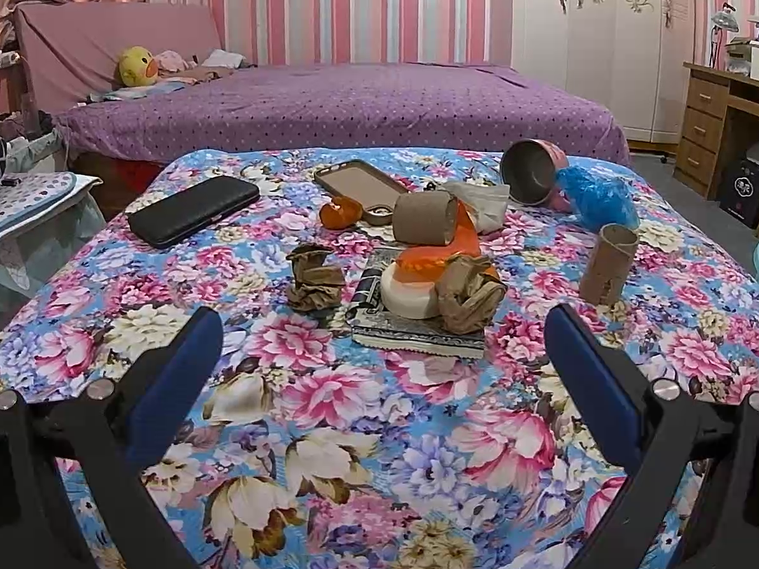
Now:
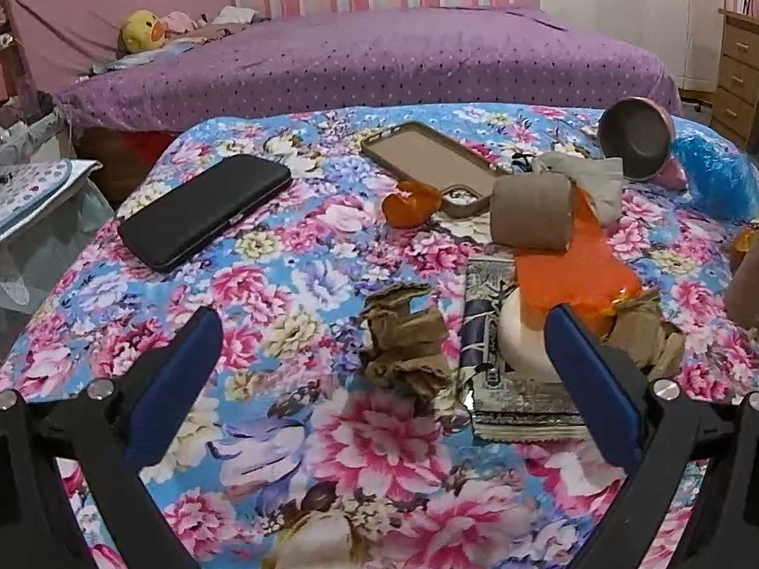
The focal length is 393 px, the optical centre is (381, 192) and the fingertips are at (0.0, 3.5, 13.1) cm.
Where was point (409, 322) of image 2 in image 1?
[316, 268]
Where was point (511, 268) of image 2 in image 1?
[400, 253]
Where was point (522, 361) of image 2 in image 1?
[392, 303]
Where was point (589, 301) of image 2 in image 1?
[433, 259]
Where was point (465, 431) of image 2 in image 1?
[347, 338]
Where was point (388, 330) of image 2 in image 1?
[301, 270]
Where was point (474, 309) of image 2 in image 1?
[368, 273]
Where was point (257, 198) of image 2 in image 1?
[233, 205]
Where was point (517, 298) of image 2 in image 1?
[394, 265]
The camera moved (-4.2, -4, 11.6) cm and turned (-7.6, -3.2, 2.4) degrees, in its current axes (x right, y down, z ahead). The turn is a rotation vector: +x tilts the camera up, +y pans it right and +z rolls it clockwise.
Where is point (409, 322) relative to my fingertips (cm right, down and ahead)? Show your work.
Same point in image 1: (316, 268)
Lens distortion: small
Without the rotation = (316, 268) rotated by (7.6, 3.2, -2.4) degrees = (341, 217)
Disparity in y = 217 - 322 = -105 px
Pixels from centre = 217 - 192 = 25 px
Depth = (focal length × move down - pixels from centre × move ahead) / disparity = (393 × (-4) - 25 × 11.6) / (-105) = (-1572 - 290) / (-105) = -1862 / (-105) = 17.7 cm
Right of the camera ≈ 1.3 cm
Down from the camera ≈ 6.1 cm
From the fingertips = (right, down, depth) - fingertips = (1.3, 6.1, 17.7) - (0.0, 3.5, 13.1) = (1.3, 2.6, 4.6) cm
Between the fingers? no
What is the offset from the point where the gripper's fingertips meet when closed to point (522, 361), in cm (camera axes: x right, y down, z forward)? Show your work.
Same point in image 1: (392, 303)
Lens distortion: too large to triangulate
Estimated depth ≈ 16.5 cm
Right of the camera ≈ 6.7 cm
Down from the camera ≈ 8.0 cm
From the fingertips = (right, down, depth) - fingertips = (6.7, 8.0, 16.5) - (0.0, 3.5, 13.1) = (6.7, 4.5, 3.4) cm
Between the fingers? no
